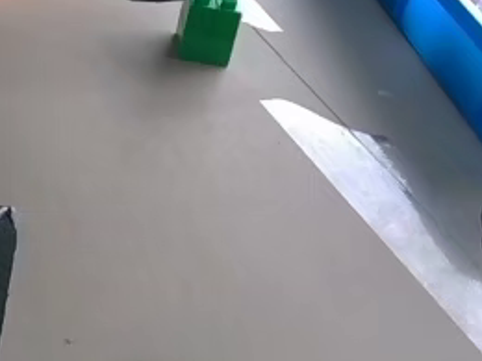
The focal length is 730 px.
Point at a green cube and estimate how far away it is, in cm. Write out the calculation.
Position in the image: (210, 17)
Edges: (180, 15), (238, 27)
Apparent size = sqrt((238 - 180)**2 + (27 - 15)**2) = 59 px
Actual size ~ 3.3 cm
Depth = focal length * actual size / apparent size = 730 * 3.3 / 59 = 40.8 cm
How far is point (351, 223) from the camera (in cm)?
34.9
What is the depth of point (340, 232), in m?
0.342
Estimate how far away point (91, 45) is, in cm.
41.0
